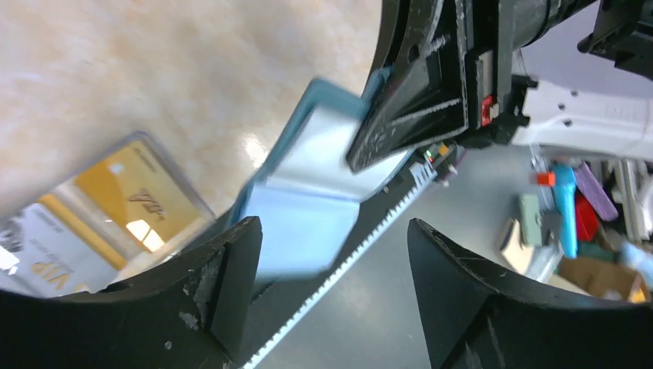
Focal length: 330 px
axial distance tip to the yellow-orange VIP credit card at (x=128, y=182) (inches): 3.9
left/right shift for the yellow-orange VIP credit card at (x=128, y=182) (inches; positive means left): 6.7
